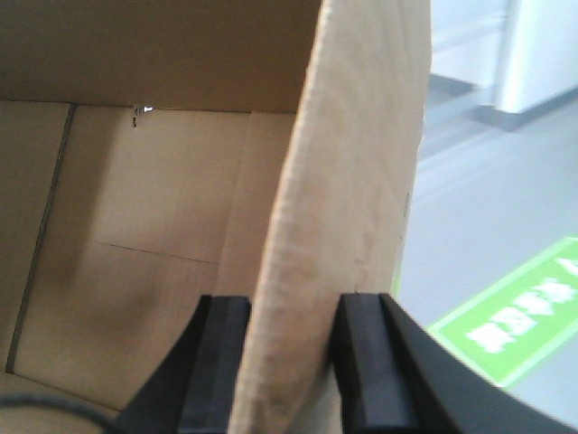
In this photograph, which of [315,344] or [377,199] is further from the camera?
[377,199]

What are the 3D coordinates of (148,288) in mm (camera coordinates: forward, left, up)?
(367, 115, -71)

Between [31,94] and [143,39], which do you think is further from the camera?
[31,94]

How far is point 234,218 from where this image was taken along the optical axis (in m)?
0.36

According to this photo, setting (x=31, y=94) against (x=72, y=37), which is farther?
(x=31, y=94)

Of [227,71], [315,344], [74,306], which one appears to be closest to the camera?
[315,344]

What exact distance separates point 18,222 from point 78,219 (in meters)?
0.06

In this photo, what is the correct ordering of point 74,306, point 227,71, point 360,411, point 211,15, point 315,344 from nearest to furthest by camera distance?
point 360,411, point 315,344, point 211,15, point 227,71, point 74,306

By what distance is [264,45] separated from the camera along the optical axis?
10.40 inches

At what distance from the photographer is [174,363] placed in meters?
0.09

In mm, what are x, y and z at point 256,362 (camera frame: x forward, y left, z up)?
(79, 6, -28)

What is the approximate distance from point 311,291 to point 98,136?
37.8cm

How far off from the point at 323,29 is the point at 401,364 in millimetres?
71

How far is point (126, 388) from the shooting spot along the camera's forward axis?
34.7cm

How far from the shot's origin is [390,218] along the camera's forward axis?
0.18 meters

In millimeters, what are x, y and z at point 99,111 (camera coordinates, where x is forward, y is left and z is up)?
(420, 177, 84)

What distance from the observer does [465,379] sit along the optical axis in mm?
76

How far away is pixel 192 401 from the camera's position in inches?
2.94

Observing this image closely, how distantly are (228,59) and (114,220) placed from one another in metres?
0.19

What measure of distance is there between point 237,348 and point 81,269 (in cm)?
35.0

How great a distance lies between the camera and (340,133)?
106 millimetres

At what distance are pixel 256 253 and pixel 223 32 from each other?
0.537 ft

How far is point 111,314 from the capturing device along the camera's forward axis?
37.2 centimetres
